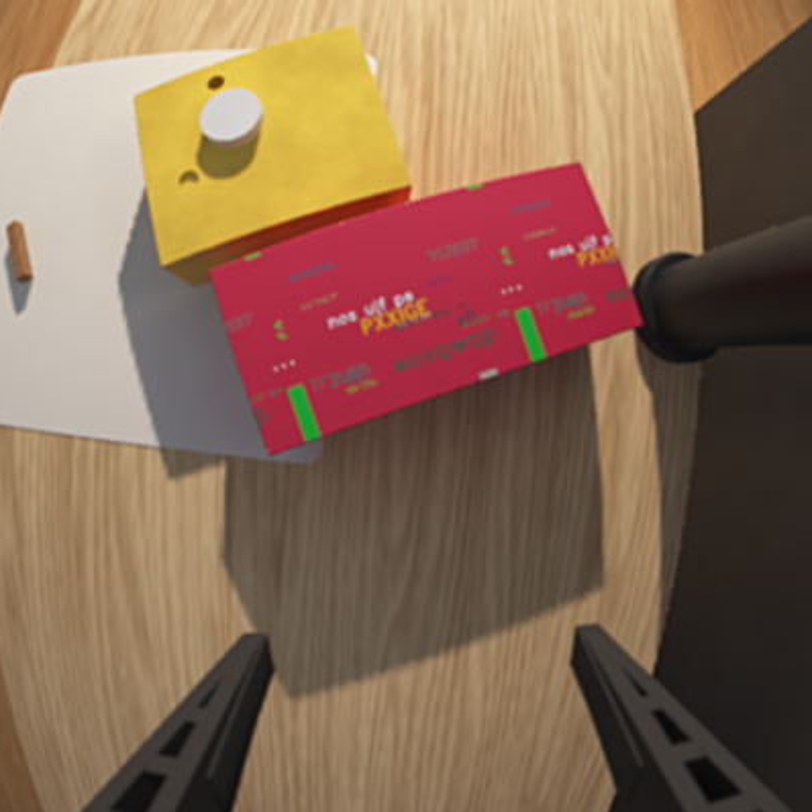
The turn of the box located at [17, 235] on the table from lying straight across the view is 68°.
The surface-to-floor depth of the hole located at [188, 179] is 0.3 centimetres.
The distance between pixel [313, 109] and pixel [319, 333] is 15.3 centimetres.
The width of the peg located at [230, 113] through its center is 4.0 centimetres.
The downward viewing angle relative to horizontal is 86°.
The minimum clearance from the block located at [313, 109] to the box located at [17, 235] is 13.8 centimetres.
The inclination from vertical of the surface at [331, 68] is 90°.
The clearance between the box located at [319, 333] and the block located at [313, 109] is 1.6 centimetres.
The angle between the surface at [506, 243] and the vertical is 90°.
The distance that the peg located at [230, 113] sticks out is 1.1 centimetres.
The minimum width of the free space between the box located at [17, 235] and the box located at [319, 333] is 19.2 centimetres.
